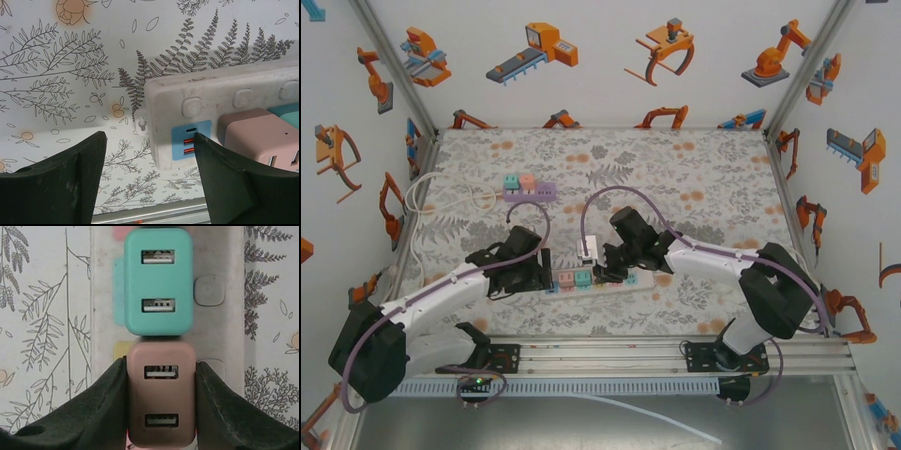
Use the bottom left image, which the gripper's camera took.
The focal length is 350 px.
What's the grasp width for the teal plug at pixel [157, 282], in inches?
1.0 in

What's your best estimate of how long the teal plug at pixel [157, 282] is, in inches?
1.6 in

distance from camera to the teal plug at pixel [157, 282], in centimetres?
12.8 cm

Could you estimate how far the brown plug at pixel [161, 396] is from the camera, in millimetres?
128 mm

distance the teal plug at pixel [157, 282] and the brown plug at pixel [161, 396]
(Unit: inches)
1.6 in

